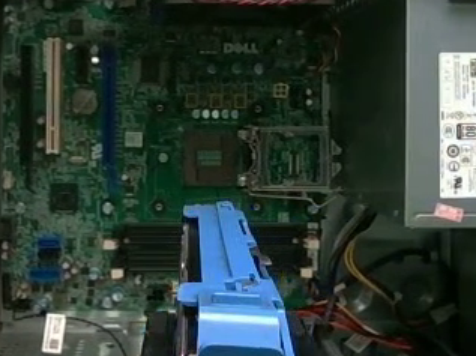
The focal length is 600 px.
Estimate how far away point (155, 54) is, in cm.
45.1
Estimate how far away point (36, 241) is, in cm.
44.4
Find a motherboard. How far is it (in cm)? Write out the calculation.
Position in the image: (146, 108)
Opposite edges: (2, 154), (335, 154)
Span in the image = 335 - 2 = 333 px
True span: about 24.8 cm
Depth = focal length * true span / span in the image = 600 * 24.8 / 333 = 44.7 cm
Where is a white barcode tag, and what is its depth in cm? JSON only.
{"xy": [56, 323], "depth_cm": 39.5}
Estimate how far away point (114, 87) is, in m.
0.45
